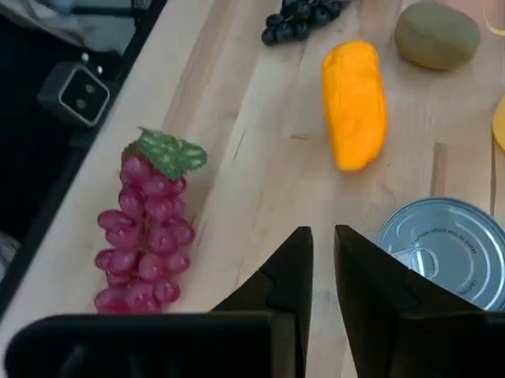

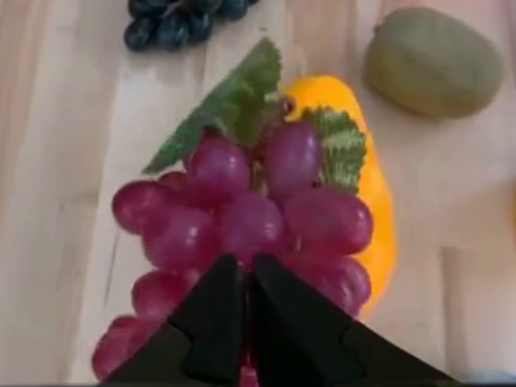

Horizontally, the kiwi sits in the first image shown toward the right.
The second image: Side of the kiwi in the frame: right.
